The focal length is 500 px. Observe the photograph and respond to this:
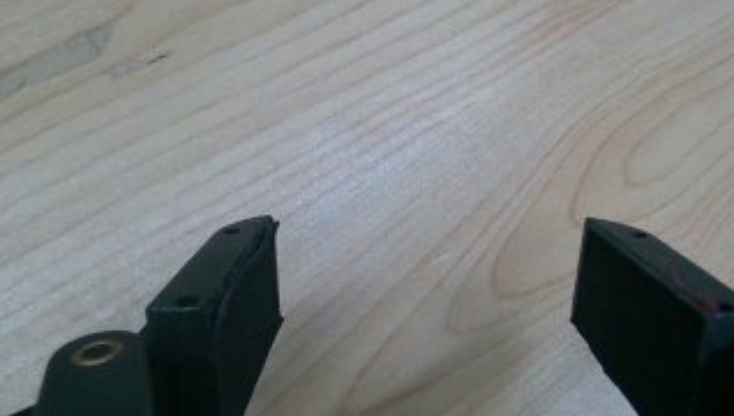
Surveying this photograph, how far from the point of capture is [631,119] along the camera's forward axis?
14.5cm

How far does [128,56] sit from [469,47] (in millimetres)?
99

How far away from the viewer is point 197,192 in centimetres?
12.9

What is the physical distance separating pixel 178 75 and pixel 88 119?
0.03 metres

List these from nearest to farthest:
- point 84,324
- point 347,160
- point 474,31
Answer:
point 84,324
point 347,160
point 474,31

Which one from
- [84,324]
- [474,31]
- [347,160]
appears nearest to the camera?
[84,324]

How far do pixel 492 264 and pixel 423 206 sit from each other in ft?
0.07

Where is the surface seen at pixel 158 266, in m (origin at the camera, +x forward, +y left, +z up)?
(0.120, 0.050, -0.014)

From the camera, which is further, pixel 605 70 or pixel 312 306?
pixel 605 70

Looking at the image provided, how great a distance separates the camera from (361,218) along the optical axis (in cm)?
12.8

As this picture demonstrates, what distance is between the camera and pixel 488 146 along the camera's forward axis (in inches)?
5.45

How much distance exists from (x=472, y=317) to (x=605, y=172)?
0.06m

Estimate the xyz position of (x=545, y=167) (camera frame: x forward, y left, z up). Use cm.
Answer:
(13.7, -4.9, 1.1)

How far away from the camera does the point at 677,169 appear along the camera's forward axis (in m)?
0.14

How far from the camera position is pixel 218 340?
0.07 m

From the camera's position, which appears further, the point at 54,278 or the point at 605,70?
the point at 605,70

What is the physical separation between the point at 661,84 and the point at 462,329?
100mm

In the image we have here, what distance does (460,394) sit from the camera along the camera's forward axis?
0.11 metres

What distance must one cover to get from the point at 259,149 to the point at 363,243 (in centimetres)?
3.8

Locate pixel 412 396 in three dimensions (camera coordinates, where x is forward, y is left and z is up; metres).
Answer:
(0.111, -0.010, -0.042)

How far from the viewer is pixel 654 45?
0.515 feet

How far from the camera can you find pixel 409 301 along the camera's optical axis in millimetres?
120

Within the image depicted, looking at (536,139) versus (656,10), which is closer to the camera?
(536,139)
